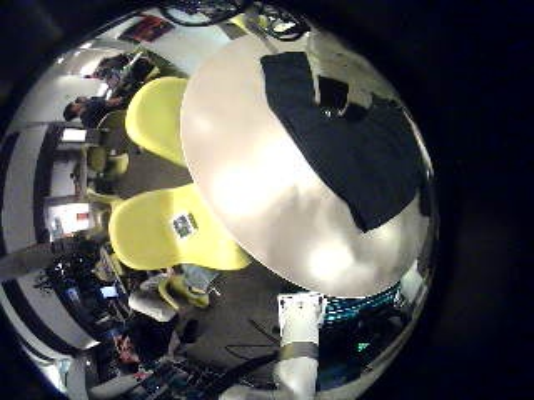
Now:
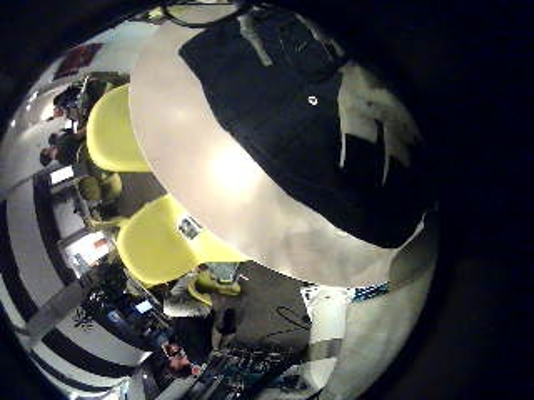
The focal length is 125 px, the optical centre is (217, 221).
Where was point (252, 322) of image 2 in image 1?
[211, 339]
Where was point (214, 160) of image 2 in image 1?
[242, 167]
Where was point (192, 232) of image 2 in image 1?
[184, 230]
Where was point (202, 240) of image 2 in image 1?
[191, 241]
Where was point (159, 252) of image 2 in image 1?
[147, 239]
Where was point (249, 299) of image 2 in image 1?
[215, 315]
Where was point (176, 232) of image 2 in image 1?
[168, 226]
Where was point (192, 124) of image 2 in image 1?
[235, 137]
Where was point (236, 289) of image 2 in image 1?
[204, 301]
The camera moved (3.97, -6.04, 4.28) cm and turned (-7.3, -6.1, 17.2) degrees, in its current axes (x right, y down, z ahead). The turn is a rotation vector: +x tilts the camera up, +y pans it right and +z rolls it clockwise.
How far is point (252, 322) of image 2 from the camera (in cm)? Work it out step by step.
Same point in image 1: (211, 339)
Lens distortion: too large to triangulate
Depth ≈ 156.1 cm
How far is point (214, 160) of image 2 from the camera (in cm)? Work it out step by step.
Same point in image 1: (242, 167)
Lens distortion: small
Without the rotation = (242, 167) rotated by (7.3, 6.1, -17.2) degrees = (237, 138)
Disparity in x = 237 − 214 = 23 px
Pixels from centre = 237 − 217 = 20 px
Depth = (focal length × move right − pixels from centre × move ahead) ÷ disparity = (125 × 3.97 − 20 × 4.28) ÷ 23 = (496.25 − 85.6) ÷ 23 = 410.65 ÷ 23 = 17.9 cm
